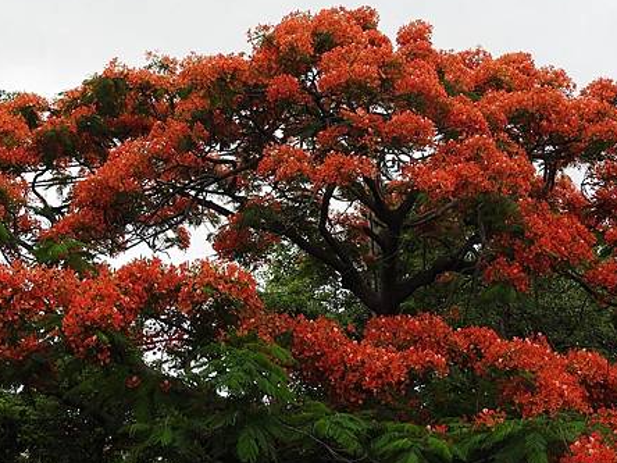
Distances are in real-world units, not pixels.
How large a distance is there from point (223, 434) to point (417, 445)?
64.2 inches

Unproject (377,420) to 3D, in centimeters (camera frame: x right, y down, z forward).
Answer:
(66, 182, 803)

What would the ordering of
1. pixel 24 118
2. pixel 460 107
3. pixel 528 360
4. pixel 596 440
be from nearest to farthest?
1. pixel 596 440
2. pixel 528 360
3. pixel 460 107
4. pixel 24 118

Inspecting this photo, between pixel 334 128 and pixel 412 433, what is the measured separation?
365 centimetres

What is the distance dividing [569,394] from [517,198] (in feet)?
7.30

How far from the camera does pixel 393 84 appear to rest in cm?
940

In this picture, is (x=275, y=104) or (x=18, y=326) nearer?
(x=18, y=326)

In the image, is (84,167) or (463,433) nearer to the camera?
(463,433)

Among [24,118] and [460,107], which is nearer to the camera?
[460,107]

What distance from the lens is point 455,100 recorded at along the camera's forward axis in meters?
9.63

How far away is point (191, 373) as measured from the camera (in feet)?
23.5

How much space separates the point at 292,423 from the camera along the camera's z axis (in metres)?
7.20

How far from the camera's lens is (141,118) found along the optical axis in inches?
447

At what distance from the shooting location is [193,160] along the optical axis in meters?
9.97

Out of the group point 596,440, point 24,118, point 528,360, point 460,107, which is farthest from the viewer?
point 24,118

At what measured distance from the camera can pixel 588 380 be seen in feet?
26.6

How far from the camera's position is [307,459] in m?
8.60

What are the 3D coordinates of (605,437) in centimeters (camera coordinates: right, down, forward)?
(228, 158, 649)

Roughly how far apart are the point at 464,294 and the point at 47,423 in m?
11.1

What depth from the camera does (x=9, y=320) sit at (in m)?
7.02

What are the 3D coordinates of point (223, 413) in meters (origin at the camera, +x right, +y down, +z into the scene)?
(-0.71, 1.50, 6.83)

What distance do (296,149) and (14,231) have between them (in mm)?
3873

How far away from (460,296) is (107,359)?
21.1 feet
